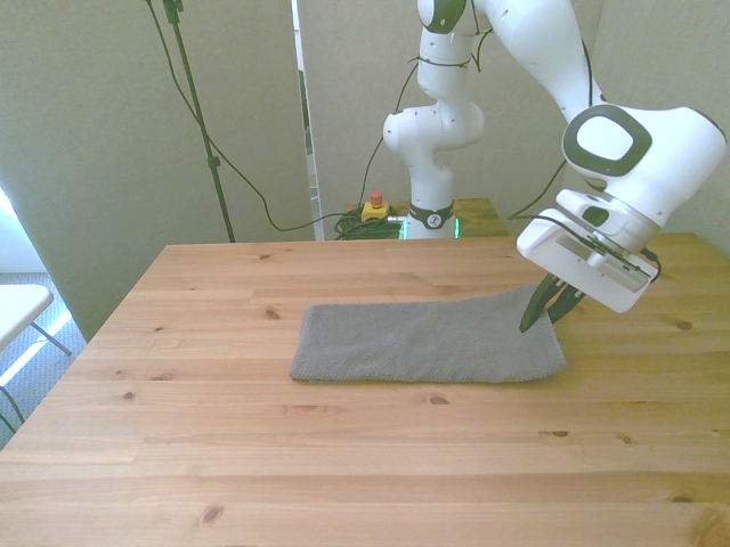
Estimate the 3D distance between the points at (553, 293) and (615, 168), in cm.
18.4
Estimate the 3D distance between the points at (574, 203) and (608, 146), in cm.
8.4
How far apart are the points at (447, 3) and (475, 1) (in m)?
0.045
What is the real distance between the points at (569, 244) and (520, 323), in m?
0.139
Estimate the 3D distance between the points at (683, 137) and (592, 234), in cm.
14.7
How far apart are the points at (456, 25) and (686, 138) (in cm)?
43.8
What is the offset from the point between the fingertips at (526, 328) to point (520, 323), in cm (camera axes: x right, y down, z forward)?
-1.2, -1.0, -0.8
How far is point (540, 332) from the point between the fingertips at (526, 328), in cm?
2.0
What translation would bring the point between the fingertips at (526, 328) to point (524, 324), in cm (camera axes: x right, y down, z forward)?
-1.0, -0.9, -1.7
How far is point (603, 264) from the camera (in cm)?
60.9
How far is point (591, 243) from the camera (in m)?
0.592
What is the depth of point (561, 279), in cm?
62.2
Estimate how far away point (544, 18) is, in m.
0.632
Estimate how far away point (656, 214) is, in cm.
55.0
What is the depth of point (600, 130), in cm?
57.0
